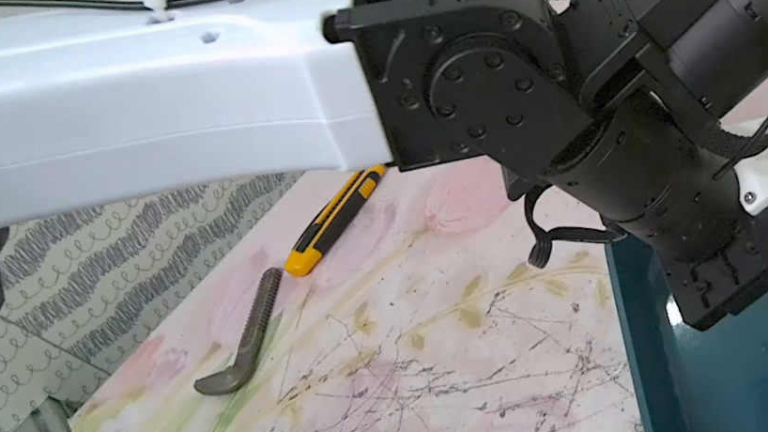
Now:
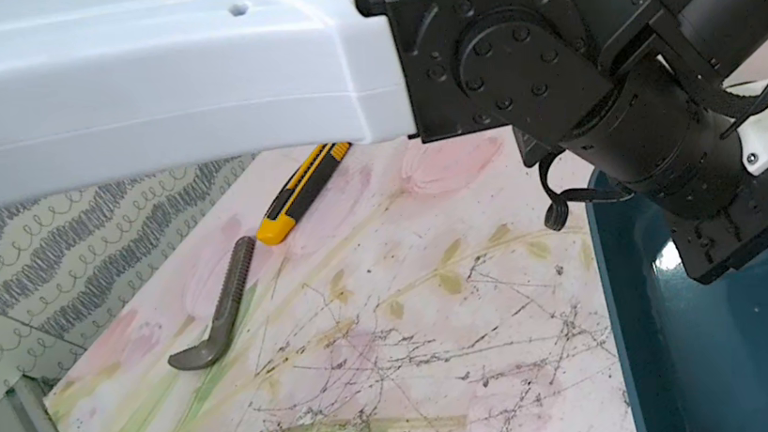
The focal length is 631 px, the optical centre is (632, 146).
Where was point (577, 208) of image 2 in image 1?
[588, 248]
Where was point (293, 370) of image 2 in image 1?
[315, 397]
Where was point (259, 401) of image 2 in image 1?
[281, 426]
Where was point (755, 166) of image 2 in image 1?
[752, 205]
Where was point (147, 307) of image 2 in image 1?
[174, 334]
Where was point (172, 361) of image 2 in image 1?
[197, 385]
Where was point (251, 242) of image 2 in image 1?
[278, 274]
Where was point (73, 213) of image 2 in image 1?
[111, 240]
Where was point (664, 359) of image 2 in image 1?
[675, 393]
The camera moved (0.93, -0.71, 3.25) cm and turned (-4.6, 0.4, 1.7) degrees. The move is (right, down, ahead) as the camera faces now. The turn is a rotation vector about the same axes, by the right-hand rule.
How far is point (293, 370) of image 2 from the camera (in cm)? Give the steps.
In image 1: (315, 397)
Lens distortion: small, but non-square pixels can throw off triangulation
Depth by eye ≈ 51.7 cm
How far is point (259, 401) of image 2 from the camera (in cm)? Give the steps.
In image 1: (281, 426)
Lens distortion: small, but non-square pixels can throw off triangulation
Depth by eye ≈ 51.1 cm
